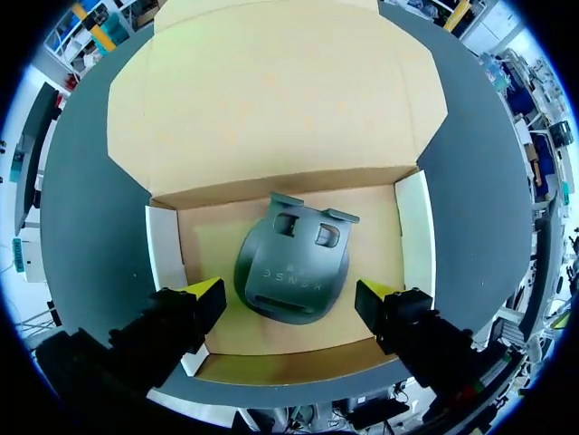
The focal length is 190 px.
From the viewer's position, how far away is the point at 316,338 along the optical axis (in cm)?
13.3

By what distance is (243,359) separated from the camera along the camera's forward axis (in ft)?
0.414

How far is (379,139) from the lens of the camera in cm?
10.1

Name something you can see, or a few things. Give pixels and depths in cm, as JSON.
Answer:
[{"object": "box floor", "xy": [380, 227], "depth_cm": 14.1}, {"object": "stand", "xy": [293, 269], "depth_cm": 11.8}]

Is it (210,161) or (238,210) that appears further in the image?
(238,210)

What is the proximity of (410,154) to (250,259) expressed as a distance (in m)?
0.134

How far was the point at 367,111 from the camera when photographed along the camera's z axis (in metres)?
0.096

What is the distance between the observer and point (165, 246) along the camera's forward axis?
11.9 cm

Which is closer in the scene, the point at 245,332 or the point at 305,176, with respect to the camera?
the point at 305,176

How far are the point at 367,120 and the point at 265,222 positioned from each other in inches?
3.52

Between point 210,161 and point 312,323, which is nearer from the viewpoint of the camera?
point 210,161

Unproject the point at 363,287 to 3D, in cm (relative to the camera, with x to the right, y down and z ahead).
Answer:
(3.9, 4.0, 9.1)

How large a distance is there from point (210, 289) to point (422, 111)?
17.1 cm

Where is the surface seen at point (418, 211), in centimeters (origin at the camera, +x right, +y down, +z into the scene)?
(9.1, -0.1, 11.5)

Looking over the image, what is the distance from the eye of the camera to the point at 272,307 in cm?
11.9

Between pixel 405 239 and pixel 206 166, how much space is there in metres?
0.154

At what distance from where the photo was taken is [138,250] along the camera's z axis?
0.454 ft

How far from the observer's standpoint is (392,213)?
142mm
